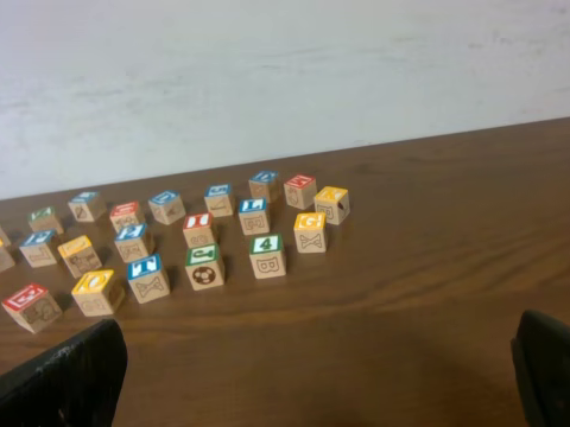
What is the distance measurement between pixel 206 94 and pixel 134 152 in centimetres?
15.0

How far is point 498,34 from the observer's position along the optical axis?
1.735 ft

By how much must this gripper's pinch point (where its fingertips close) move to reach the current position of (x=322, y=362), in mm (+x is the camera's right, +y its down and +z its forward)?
(22, 76, 190)

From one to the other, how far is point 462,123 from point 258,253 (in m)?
0.428

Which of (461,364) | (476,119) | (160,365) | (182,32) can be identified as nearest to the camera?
(461,364)

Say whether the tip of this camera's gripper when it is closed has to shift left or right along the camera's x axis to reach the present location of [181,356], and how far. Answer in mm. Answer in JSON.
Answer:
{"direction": "left", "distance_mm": 89}

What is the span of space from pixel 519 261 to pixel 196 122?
0.470 metres

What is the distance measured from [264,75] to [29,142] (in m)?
0.374

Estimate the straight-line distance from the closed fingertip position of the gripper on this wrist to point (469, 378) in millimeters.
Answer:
210

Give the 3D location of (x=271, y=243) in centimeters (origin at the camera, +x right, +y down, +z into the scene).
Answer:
(-1.2, 2.9, 37.2)

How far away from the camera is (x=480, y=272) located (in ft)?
1.090

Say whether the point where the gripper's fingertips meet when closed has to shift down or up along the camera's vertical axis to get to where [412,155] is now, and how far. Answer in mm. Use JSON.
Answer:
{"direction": "up", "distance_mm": 119}

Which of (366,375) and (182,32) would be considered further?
(182,32)

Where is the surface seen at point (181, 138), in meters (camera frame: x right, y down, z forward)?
(-0.159, -0.117, 0.607)

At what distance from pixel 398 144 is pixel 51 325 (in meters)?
0.508

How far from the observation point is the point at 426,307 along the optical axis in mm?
310

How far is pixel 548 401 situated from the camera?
0.079 m

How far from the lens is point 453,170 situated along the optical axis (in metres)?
0.501

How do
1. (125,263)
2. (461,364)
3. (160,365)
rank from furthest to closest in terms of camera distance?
(125,263), (160,365), (461,364)

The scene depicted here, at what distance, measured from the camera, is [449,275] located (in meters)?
0.336

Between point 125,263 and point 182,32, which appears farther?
point 182,32

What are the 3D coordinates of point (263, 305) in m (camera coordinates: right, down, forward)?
(-0.019, 0.082, 0.346)

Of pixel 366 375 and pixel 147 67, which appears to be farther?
pixel 147 67

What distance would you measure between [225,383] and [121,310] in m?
0.146

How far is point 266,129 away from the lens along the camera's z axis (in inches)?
23.65

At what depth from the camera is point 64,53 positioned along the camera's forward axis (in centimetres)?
54.5

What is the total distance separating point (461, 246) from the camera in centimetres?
36.7
